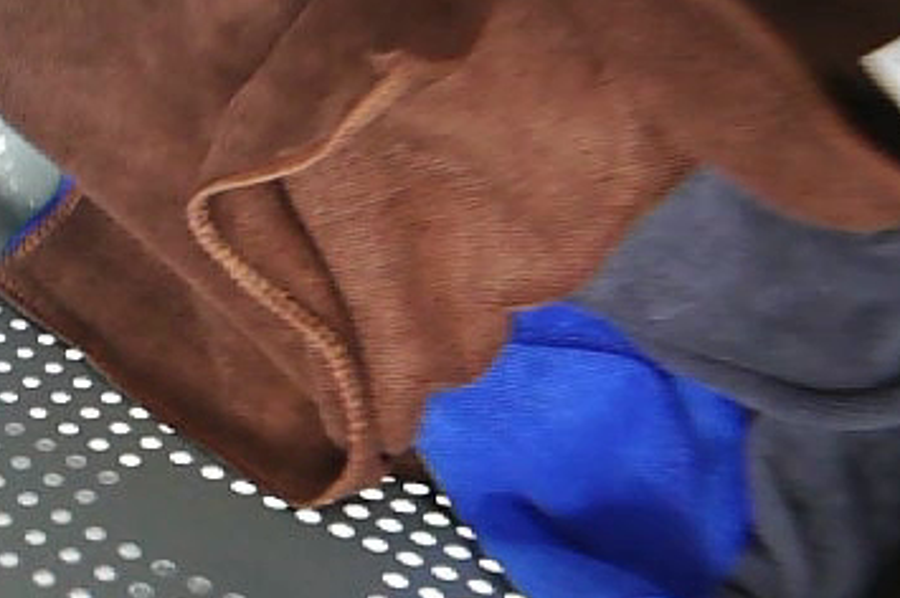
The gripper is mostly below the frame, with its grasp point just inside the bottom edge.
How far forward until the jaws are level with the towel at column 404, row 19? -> approximately 7.0 in
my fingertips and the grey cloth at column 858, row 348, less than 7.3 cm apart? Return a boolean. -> false
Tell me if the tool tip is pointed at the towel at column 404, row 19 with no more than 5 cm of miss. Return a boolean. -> true
